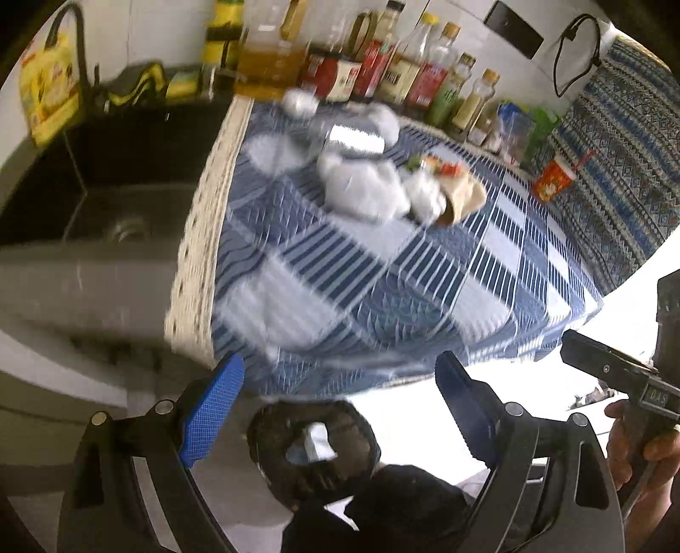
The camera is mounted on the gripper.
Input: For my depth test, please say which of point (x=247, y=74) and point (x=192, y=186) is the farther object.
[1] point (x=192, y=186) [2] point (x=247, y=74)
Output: 1
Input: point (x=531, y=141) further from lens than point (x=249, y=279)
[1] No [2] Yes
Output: 2
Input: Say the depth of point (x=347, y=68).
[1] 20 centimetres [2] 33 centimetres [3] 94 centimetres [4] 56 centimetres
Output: 2
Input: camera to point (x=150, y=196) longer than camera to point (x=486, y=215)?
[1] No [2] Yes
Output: 2
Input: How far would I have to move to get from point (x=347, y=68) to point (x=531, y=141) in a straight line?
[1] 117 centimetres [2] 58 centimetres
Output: 2
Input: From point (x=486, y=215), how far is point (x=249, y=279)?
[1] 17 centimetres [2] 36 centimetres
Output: 2
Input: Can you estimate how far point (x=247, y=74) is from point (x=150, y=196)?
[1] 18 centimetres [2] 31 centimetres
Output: 2
